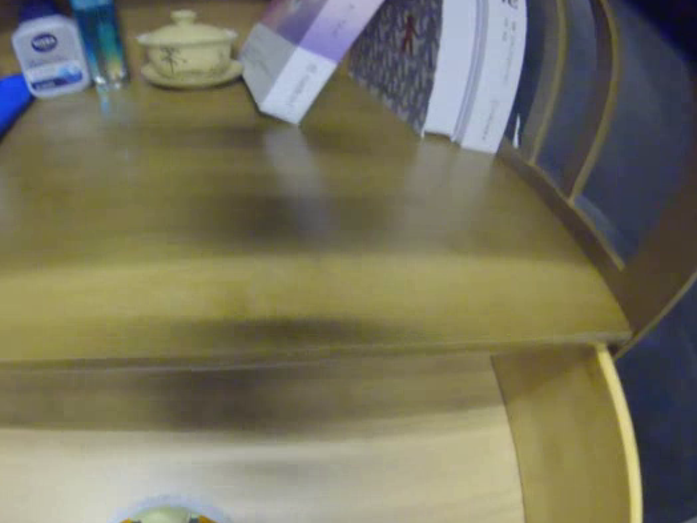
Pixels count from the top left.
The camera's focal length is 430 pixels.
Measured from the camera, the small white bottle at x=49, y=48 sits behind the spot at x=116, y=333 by 135 millimeters.
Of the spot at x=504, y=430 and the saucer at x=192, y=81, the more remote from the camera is the saucer at x=192, y=81.
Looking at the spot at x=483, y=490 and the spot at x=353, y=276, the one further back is the spot at x=483, y=490.
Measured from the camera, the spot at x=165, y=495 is 179 millimeters away.
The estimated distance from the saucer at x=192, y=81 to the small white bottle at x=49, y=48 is 134 millimeters.
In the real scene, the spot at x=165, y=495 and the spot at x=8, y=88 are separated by 413 millimeters, point to point.
